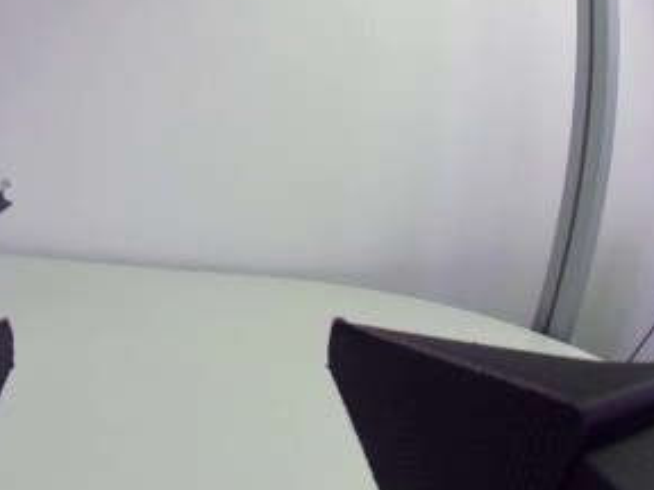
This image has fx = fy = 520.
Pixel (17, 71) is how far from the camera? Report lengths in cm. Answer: ~64.4 cm.
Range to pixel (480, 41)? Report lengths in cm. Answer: ~83.4 cm.
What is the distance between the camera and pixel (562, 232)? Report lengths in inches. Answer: ~28.2 in.
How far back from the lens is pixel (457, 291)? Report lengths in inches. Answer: ~37.2 in.
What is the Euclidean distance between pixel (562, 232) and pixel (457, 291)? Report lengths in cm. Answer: ~27.1 cm.
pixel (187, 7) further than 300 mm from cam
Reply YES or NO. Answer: YES.
